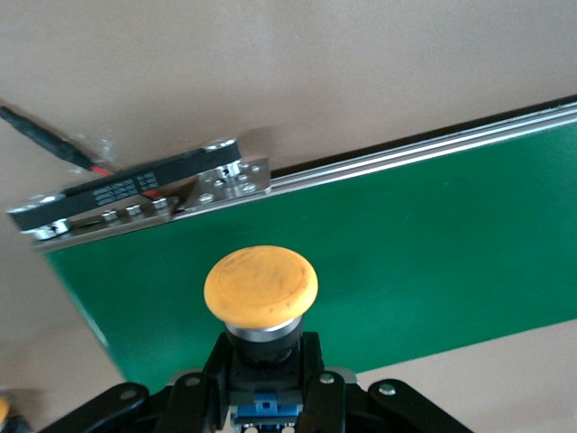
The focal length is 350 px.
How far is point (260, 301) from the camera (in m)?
0.11
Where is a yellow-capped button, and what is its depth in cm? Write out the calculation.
Location: (263, 286)
Edge pixels: (205, 296), (316, 278)
Size in pixels = sqrt((316 - 205)^2 + (296 - 278)^2) = 112 px
Physical size: about 3.8 cm
Depth = focal length * physical size / size in pixels = 350 * 3.8 / 112 = 11.9 cm
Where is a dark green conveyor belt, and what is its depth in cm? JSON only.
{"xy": [437, 254], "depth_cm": 21.2}
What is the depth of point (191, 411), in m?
0.09
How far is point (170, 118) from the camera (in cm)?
23.0
